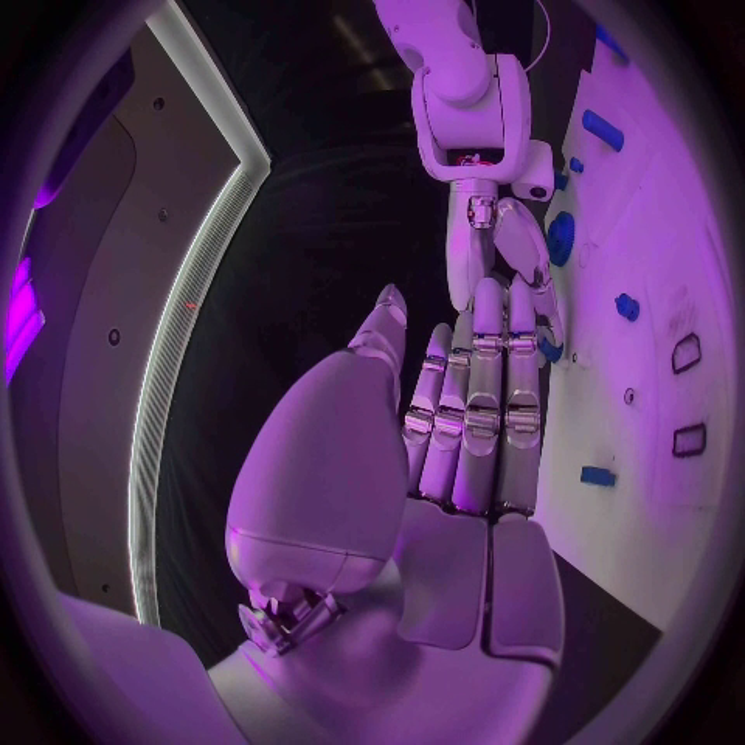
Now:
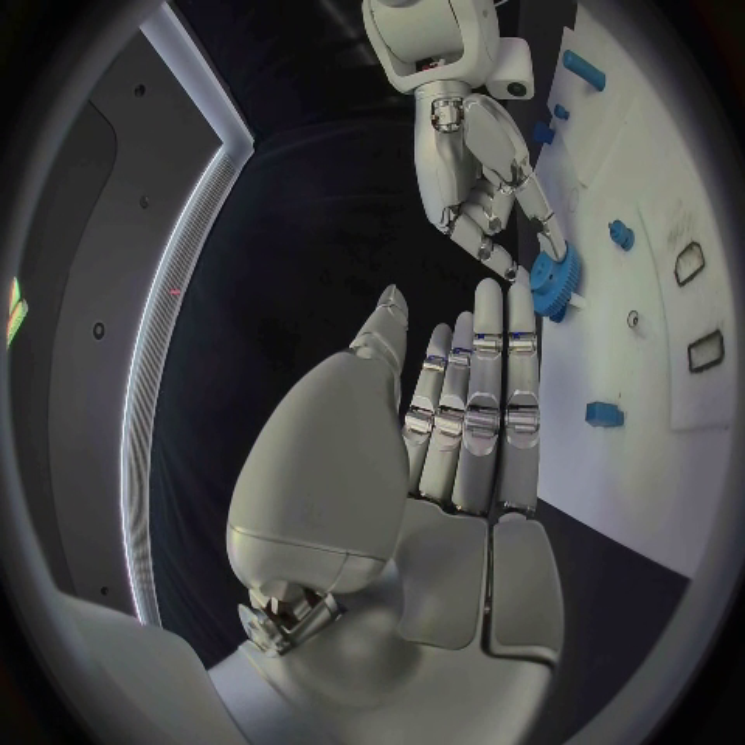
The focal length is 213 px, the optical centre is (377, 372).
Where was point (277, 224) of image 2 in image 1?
[292, 246]
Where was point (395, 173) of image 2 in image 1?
[408, 200]
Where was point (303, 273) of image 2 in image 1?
[318, 298]
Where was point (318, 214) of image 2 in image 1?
[333, 239]
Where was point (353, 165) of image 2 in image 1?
[367, 191]
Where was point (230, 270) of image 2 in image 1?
[245, 288]
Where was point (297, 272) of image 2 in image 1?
[311, 296]
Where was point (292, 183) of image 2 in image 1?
[308, 206]
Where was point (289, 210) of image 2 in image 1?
[304, 233]
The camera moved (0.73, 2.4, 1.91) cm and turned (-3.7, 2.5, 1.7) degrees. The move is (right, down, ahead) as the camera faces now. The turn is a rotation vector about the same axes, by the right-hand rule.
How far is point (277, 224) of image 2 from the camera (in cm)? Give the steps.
Match in image 1: (292, 246)
Lens distortion: too large to triangulate
Depth by eye ≈ 79.6 cm
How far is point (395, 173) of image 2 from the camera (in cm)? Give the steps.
Match in image 1: (408, 200)
Lens distortion: too large to triangulate
Depth by eye ≈ 68.8 cm
